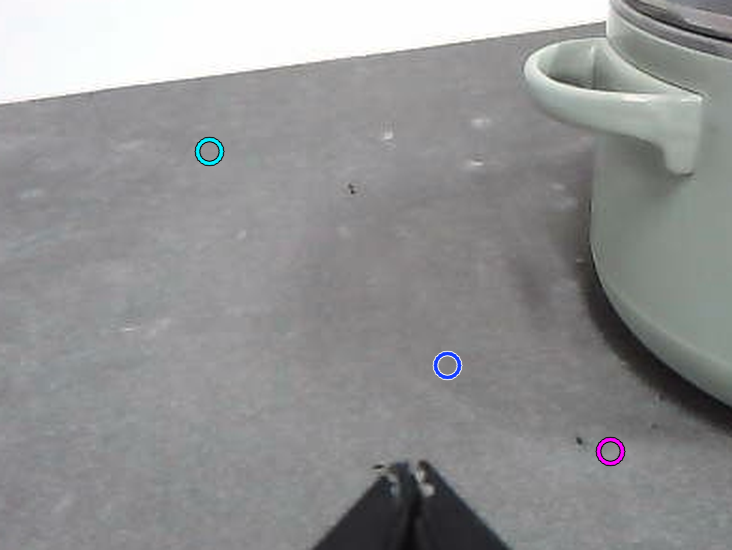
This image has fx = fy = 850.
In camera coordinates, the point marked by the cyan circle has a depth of twenty-four inches.
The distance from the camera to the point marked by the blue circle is fourteen inches.
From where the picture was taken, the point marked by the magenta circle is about twelve inches away.
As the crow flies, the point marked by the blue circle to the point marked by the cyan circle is twelve inches.
